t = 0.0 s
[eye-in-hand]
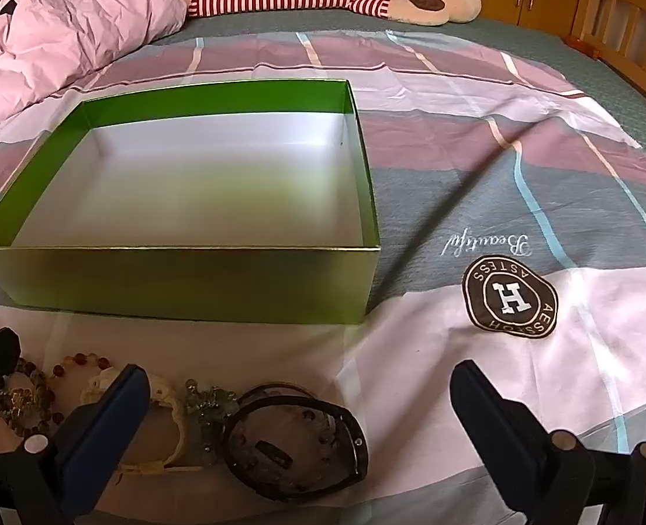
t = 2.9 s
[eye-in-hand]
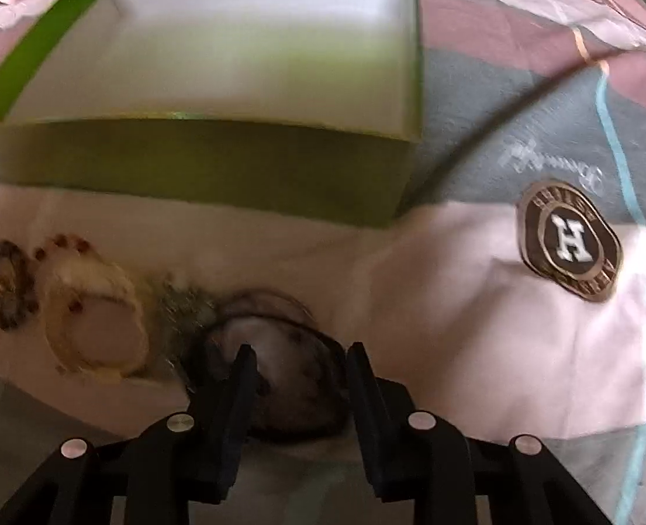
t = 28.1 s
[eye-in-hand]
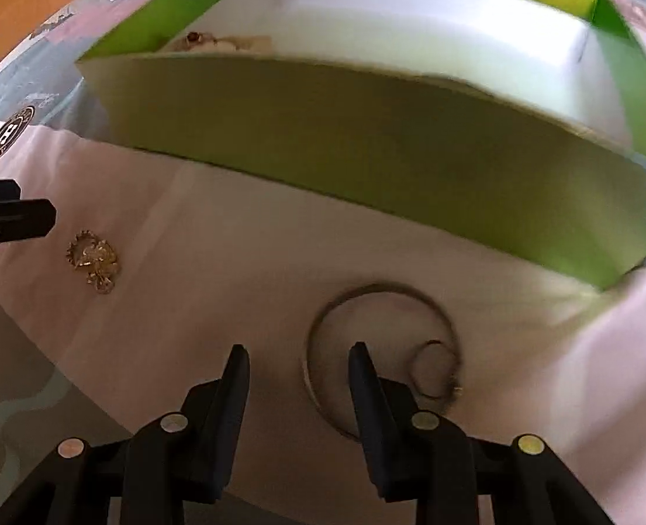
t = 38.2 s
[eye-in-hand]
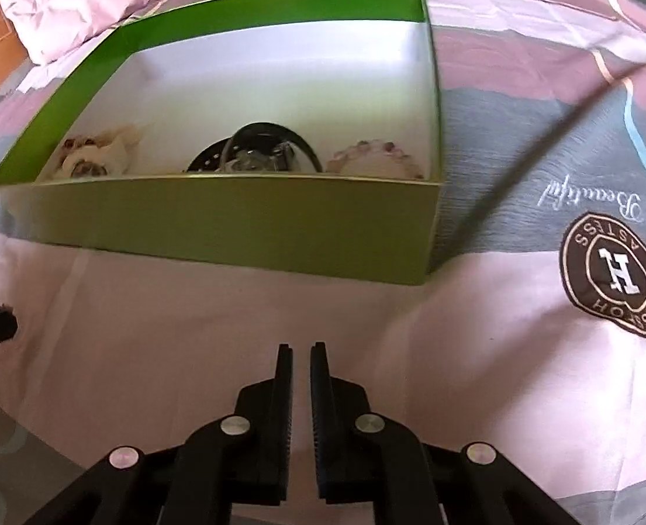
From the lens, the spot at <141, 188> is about 13 cm away.
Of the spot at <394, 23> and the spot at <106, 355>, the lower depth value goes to the spot at <106, 355>.
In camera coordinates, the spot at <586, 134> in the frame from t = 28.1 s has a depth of 8 cm.
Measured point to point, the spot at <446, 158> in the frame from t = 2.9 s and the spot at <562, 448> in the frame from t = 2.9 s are 18 cm apart.
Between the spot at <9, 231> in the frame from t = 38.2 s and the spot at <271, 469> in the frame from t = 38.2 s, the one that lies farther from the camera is the spot at <9, 231> in the frame from t = 38.2 s.
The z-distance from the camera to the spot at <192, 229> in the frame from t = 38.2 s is 16 cm.
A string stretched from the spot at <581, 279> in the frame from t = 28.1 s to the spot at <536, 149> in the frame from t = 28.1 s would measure 8 cm.
